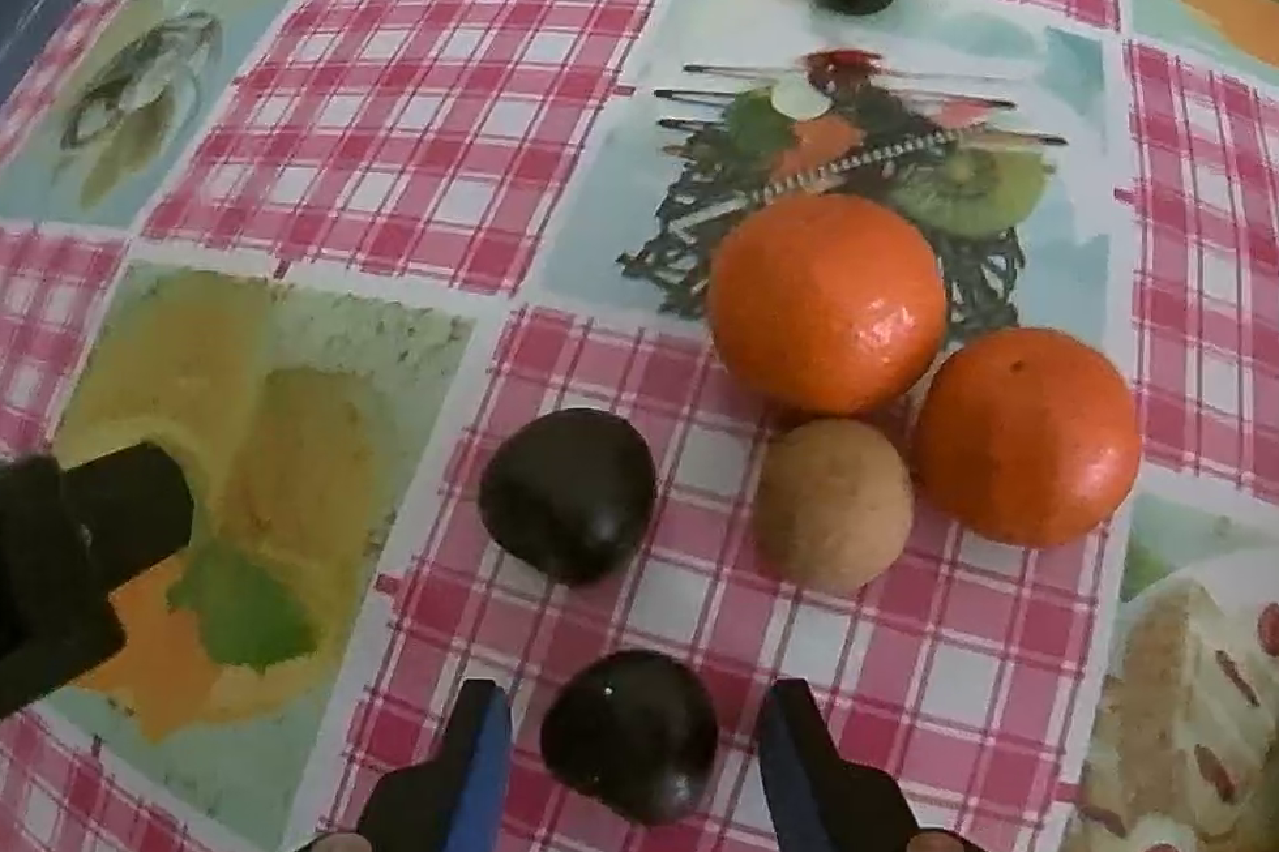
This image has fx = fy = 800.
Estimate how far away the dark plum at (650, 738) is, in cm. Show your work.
Real size ≈ 2.6 cm
Opposite edges: (560, 689), (712, 772)
Apparent size = √((712 − 560)² + (772 − 689)²) = 173 px
Distance = focal length × real size ÷ apparent size = 800 × 2.6 ÷ 173 = 12.0 cm
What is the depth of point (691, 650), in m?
0.134
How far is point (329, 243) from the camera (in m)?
0.173
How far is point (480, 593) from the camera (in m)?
0.142
